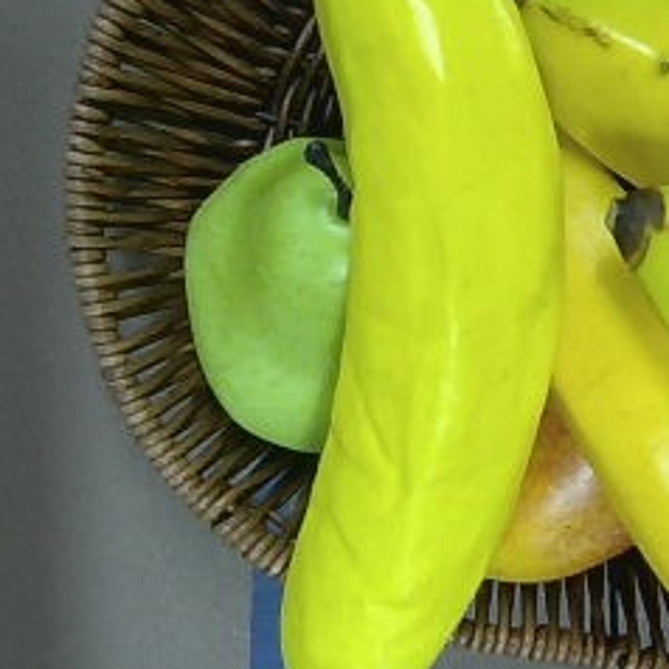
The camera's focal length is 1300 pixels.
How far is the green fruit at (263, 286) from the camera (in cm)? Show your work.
Real size ~ 6.7 cm
Edges: (252, 430), (275, 147)
Size in pixels = sqrt((275 - 252)**2 + (430 - 147)**2) = 284 px
Distance = focal length * real size / size in pixels = 1300 * 6.7 / 284 = 30.7 cm
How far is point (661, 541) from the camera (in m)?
0.27
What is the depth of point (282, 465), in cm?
32.8
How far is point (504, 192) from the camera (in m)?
0.24
